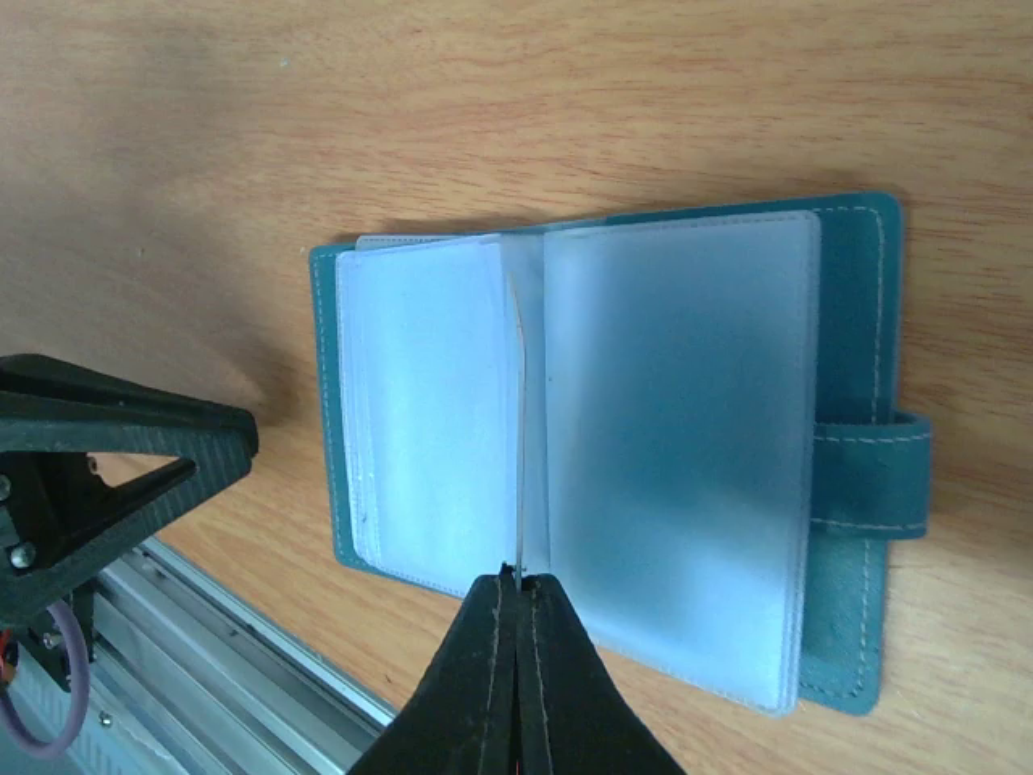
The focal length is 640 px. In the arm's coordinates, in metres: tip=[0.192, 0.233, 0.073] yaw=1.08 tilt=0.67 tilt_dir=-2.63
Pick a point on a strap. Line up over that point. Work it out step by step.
Strap: at (874, 469)
Where the gripper would land: (642, 522)
Error right in the image ≈ 0.042 m
Error up in the image ≈ 0.017 m
Image right, in the arm's axes = (cos(yaw), sin(yaw)) = (cos(1.08), sin(1.08)) = (0.471, 0.882)
Image up, in the arm's axes = (-sin(yaw), cos(yaw)) = (-0.882, 0.471)
Move = error right × image right + error up × image up = 0.042 × (0.471, 0.882) + 0.017 × (-0.882, 0.471) = (0.005, 0.045) m
New position = tip + move = (0.192, 0.233) + (0.005, 0.045) = (0.197, 0.278) m
Length of the move = √(0.005² + 0.045²) = 0.045 m
Lined up before the move (within 0.02 m)? 0.045 ≥ 0.02, so no
